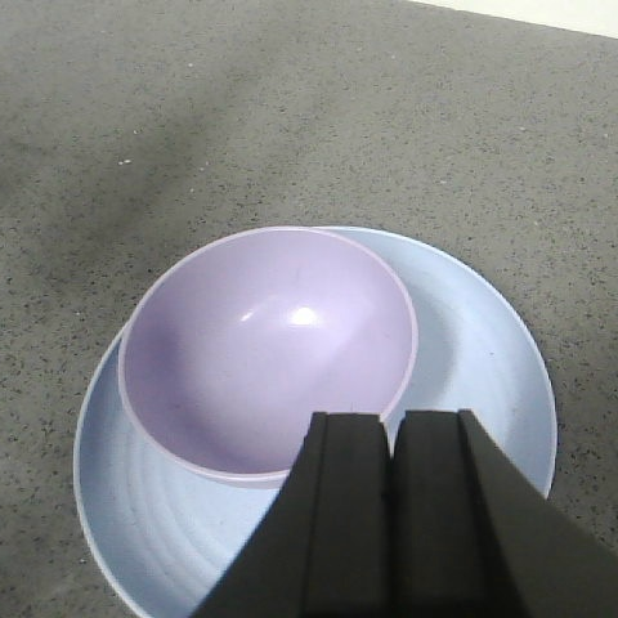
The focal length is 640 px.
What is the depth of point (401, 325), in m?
0.306
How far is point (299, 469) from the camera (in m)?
0.095
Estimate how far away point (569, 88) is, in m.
0.502
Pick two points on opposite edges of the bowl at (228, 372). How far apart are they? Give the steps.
Physical size ≈ 13.2 cm
Edge pixels: (139, 428), (392, 270)
Apparent size = √((392 - 139)² + (428 - 270)²) = 298 px
